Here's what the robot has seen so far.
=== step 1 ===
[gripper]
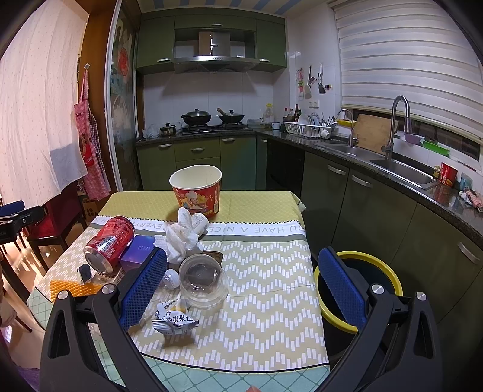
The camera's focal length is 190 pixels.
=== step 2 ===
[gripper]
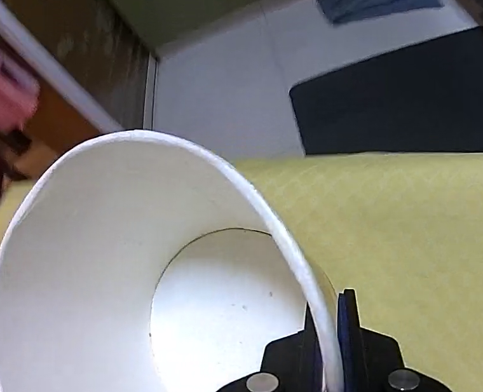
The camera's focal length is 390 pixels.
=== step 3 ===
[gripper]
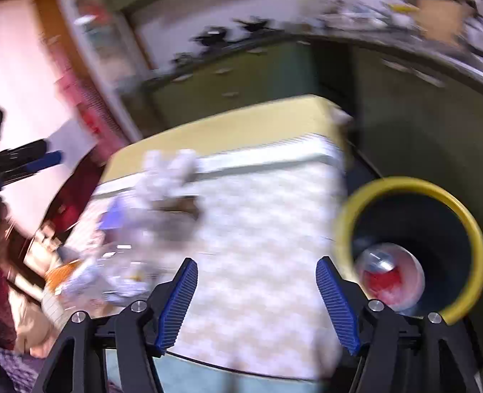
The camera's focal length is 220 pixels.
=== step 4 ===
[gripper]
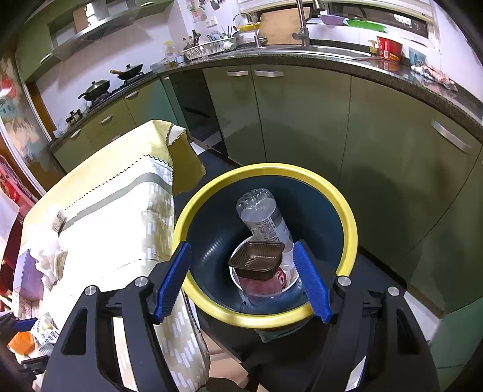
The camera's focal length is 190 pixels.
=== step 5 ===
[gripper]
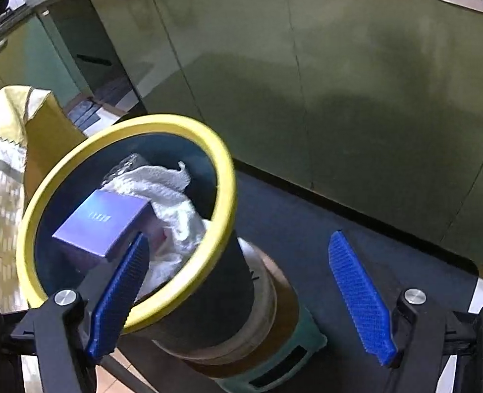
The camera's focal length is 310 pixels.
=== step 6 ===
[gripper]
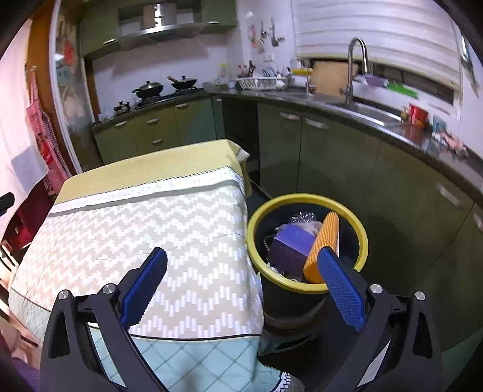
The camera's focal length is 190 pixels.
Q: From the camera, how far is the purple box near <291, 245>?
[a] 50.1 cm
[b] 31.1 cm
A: [b]
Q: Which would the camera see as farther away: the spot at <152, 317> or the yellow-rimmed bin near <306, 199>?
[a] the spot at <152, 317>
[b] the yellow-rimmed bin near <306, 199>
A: [b]
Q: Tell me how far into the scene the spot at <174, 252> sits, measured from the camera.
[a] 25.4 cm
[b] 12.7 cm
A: [a]
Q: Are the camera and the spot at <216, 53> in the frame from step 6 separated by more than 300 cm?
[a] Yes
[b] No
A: [b]
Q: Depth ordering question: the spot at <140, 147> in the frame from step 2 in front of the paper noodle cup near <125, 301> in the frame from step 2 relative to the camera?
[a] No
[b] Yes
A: [b]
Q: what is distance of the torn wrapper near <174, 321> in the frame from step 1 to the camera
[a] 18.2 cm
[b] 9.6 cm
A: [a]
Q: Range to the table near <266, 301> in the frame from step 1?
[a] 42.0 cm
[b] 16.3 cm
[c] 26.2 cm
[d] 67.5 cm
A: [c]
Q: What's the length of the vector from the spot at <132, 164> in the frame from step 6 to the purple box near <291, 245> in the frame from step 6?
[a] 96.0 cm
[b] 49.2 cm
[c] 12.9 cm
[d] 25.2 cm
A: [b]
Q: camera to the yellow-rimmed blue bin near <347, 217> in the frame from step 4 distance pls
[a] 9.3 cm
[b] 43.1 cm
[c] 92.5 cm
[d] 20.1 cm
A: [d]
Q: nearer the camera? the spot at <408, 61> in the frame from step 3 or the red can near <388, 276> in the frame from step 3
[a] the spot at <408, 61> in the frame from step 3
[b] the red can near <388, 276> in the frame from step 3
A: [b]
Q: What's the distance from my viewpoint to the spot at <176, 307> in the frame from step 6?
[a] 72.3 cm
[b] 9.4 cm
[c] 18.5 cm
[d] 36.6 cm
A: [c]
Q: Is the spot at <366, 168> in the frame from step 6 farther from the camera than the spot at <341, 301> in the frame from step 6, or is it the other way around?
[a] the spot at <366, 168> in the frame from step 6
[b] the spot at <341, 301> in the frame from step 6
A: [a]
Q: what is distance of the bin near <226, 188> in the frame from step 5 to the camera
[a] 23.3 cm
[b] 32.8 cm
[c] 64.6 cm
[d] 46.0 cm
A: [a]
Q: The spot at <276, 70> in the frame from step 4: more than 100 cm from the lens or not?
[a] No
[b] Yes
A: [a]
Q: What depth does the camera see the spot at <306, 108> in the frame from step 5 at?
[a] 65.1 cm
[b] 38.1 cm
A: [a]
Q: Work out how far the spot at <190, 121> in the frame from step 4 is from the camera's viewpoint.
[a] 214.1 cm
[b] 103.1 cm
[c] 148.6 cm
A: [c]
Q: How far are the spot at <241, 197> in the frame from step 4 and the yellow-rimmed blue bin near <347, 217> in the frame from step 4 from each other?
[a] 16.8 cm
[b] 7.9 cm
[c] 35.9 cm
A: [a]
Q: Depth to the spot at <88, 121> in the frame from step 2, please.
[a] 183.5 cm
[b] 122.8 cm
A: [b]
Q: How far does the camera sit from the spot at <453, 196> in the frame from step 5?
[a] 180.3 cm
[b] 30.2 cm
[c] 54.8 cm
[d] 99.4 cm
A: [c]
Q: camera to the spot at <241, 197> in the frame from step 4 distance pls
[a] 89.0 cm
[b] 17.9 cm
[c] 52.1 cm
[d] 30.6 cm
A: [d]
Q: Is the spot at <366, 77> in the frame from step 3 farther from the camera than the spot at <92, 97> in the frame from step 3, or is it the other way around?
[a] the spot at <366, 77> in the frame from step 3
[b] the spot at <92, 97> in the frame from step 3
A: [b]
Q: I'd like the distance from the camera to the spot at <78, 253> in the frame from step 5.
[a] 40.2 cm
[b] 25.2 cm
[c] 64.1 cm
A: [b]
